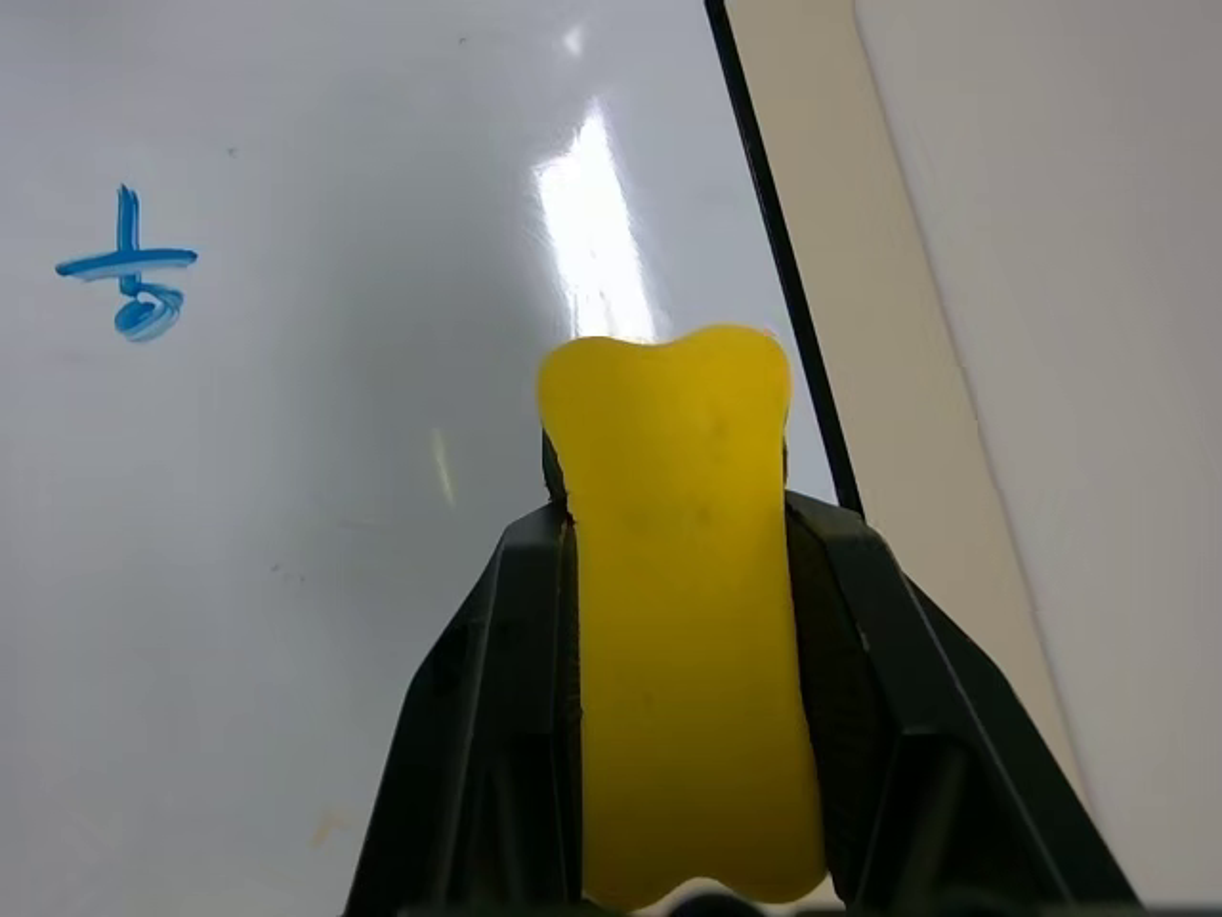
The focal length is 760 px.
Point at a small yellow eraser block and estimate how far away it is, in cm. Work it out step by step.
Position in the image: (669, 430)
Edge pixels: (661, 344), (698, 876)
Size in pixels = √((698 - 661)² + (876 - 344)²) = 533 px
Actual size ≈ 5.8 cm
Distance = focal length × actual size / size in pixels = 760 × 5.8 / 533 = 8.3 cm
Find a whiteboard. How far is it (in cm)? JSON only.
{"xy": [264, 482], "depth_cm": 15.6}
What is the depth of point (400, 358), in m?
0.160
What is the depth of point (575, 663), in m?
0.076
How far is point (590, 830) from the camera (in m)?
0.075
